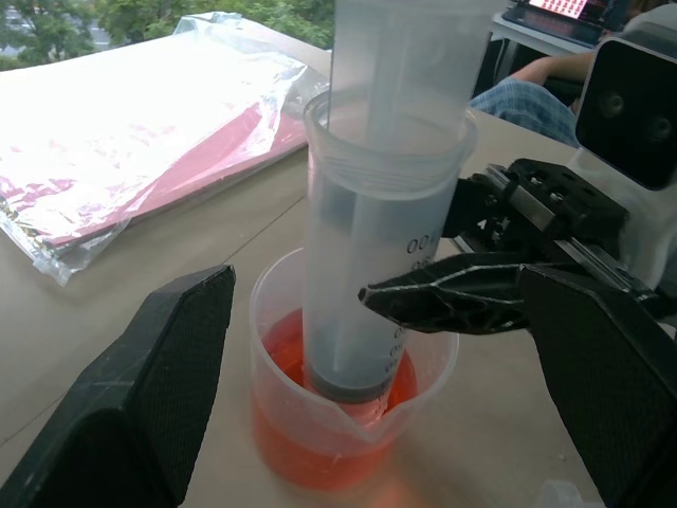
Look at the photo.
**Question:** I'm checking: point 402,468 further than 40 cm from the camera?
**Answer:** no

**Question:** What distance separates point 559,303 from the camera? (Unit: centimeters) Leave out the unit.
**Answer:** 8.4

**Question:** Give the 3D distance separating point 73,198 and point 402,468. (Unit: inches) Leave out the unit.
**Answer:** 11.6

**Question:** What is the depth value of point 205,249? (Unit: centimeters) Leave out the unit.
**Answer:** 32.1

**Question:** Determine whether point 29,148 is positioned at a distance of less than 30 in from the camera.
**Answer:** yes

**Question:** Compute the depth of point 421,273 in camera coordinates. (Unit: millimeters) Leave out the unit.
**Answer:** 110

